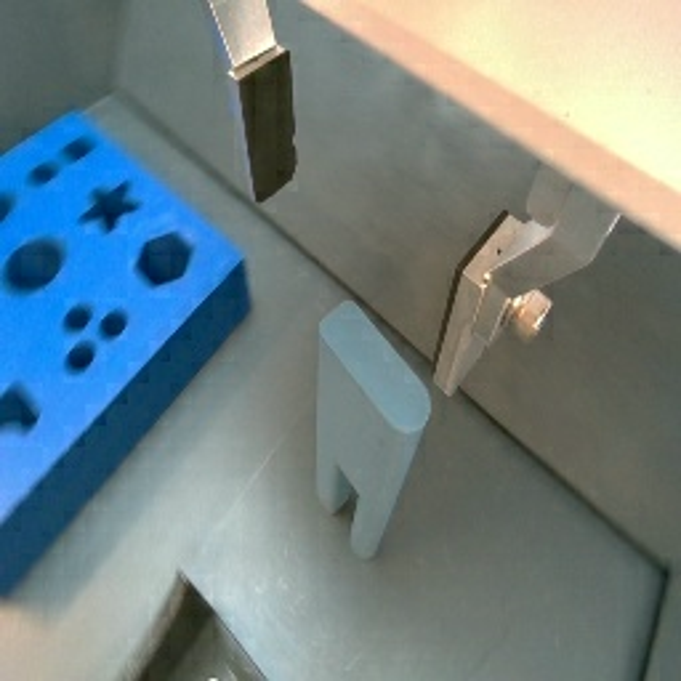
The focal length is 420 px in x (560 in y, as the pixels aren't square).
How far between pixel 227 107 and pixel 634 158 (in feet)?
1.37

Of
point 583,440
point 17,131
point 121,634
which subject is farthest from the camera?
point 17,131

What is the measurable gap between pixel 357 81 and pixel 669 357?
0.28 m

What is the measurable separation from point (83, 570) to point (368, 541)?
18.5cm

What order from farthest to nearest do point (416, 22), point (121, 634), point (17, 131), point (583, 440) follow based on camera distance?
1. point (17, 131)
2. point (583, 440)
3. point (121, 634)
4. point (416, 22)

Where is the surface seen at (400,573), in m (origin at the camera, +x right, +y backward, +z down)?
(0.045, -0.275, 0.116)

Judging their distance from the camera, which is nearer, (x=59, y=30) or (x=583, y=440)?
(x=583, y=440)

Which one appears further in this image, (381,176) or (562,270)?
(381,176)

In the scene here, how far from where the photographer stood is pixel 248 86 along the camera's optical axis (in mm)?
114

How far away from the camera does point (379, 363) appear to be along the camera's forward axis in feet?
0.55

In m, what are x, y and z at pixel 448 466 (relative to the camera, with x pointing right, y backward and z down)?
(0.086, -0.308, 0.071)

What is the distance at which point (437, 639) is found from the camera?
25.9 centimetres

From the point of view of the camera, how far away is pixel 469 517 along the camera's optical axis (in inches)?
11.54

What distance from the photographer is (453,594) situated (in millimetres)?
271

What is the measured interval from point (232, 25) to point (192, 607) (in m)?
0.21

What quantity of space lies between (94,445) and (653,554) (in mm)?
378

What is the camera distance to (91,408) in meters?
0.26

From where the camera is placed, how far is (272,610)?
262 millimetres

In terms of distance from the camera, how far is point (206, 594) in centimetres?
26.5

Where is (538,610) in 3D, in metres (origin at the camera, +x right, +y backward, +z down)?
(0.135, -0.269, 0.133)

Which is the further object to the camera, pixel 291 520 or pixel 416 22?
pixel 291 520

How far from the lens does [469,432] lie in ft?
1.05
